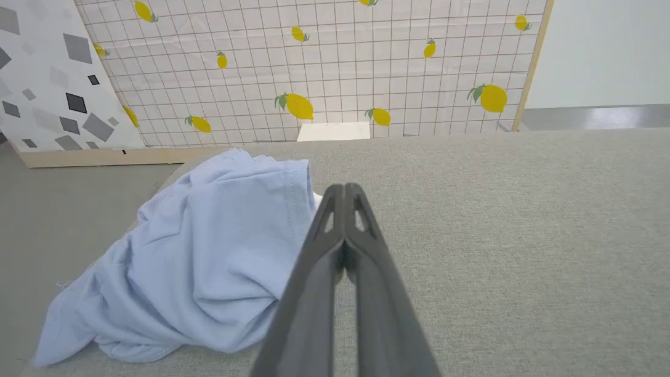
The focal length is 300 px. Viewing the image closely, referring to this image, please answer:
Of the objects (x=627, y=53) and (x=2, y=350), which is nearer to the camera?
(x=2, y=350)

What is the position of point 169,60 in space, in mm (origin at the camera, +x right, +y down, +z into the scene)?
(-492, -381, 858)

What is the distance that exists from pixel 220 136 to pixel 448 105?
29.78 inches

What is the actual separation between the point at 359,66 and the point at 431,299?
2.497 ft

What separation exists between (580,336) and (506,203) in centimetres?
13.6

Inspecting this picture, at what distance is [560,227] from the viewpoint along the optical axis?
0.282 metres

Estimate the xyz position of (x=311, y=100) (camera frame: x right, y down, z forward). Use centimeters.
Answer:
(-7.3, -27.8, 92.8)

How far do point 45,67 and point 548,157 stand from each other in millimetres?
1318

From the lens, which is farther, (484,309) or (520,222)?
(520,222)

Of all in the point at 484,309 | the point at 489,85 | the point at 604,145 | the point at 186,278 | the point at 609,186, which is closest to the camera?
the point at 186,278

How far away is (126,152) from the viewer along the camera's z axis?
3.542 feet

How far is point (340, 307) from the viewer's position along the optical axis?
0.242 m

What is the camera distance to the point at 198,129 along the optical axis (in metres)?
1.011

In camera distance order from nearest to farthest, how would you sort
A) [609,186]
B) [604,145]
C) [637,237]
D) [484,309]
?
1. [484,309]
2. [637,237]
3. [609,186]
4. [604,145]

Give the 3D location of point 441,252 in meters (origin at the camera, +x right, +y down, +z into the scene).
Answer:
(0.095, 0.057, 0.271)

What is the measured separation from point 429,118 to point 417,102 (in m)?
0.070

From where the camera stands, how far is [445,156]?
39.6cm

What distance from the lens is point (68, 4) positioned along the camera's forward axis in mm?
758

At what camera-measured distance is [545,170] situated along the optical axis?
0.354m

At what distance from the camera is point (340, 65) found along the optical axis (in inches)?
33.76

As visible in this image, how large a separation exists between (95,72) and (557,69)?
1.534 m

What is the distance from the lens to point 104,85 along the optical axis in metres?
0.909
